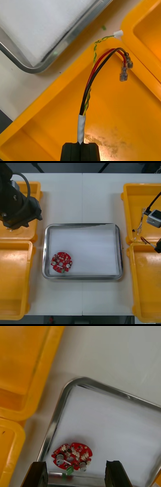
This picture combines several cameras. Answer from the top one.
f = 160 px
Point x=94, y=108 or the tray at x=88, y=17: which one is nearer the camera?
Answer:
tray at x=88, y=17
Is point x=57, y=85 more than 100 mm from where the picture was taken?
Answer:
Yes.
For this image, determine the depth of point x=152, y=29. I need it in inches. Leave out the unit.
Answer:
9.0
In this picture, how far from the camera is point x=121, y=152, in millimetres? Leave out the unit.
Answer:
319
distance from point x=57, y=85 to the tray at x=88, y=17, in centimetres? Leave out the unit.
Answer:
10.4
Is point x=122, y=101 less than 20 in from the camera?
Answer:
Yes.
